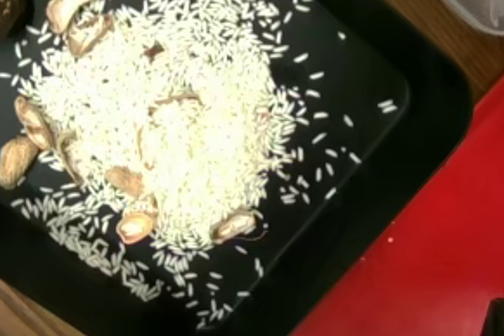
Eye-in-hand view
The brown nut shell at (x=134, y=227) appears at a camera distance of 0.270 m.
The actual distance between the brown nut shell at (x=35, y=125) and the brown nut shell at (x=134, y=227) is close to 0.067 m.
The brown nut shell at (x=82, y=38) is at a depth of 0.250 m.
